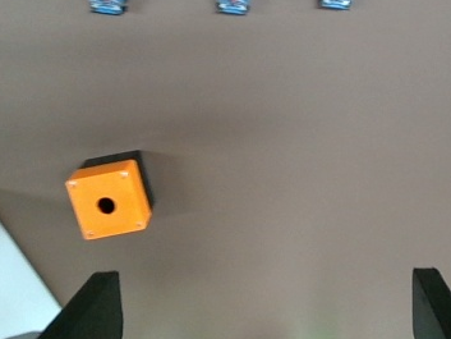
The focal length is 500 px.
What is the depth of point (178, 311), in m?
0.688
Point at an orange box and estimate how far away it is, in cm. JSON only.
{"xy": [110, 195], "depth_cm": 56.4}
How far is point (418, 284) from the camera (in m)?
0.142
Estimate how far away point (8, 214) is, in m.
0.626
